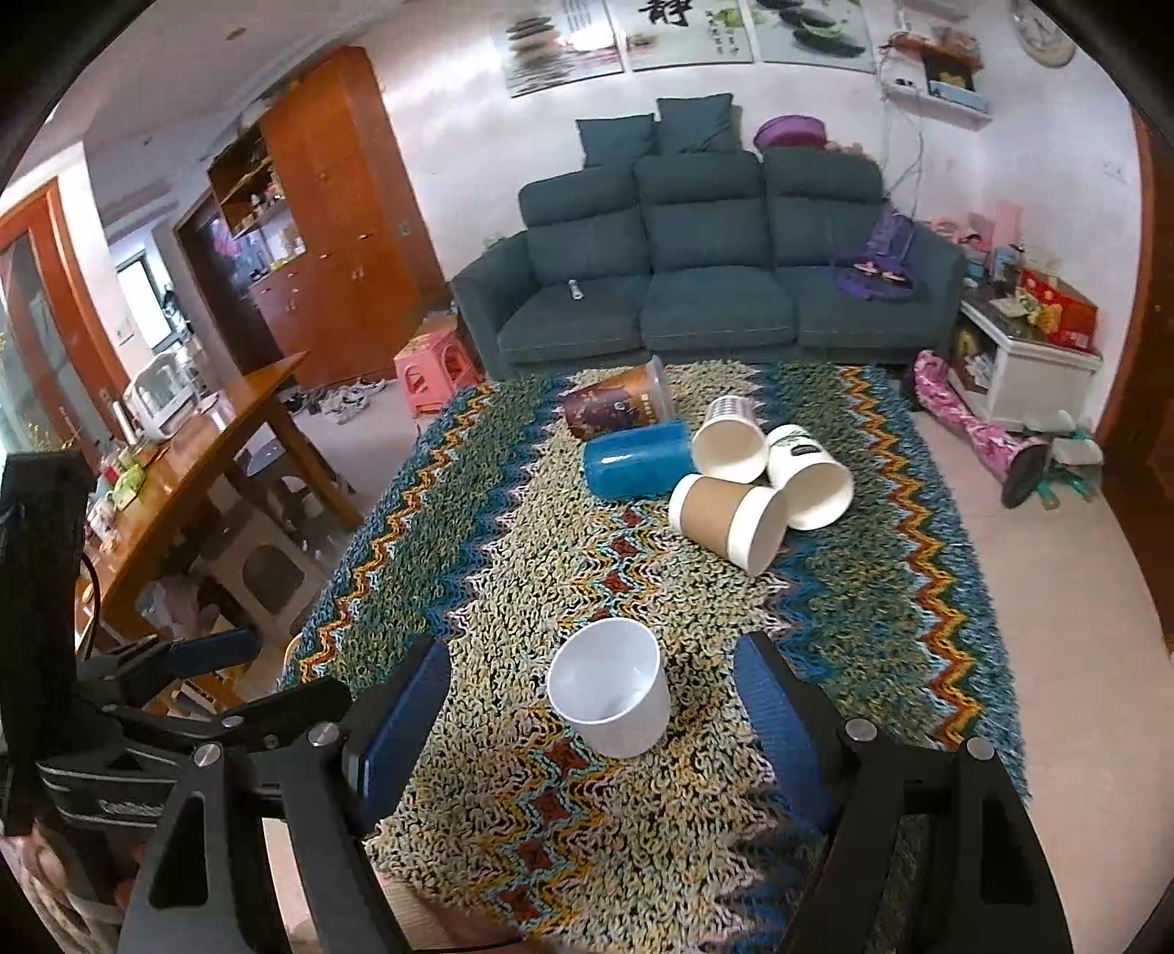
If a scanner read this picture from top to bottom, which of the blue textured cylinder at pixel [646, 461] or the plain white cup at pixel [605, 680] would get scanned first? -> the blue textured cylinder
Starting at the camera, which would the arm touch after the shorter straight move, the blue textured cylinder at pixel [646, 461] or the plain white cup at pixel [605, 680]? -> the plain white cup
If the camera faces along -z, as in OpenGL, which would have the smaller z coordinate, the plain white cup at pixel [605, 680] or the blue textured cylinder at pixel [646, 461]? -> the blue textured cylinder
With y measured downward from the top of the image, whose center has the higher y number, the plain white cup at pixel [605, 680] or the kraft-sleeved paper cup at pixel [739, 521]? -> the plain white cup
